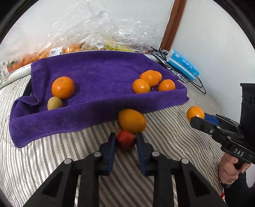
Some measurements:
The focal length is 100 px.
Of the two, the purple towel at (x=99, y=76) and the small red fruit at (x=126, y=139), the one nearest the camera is the small red fruit.
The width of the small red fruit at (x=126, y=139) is 23 millimeters.
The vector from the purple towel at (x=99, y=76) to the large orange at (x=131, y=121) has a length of 140 millimeters.
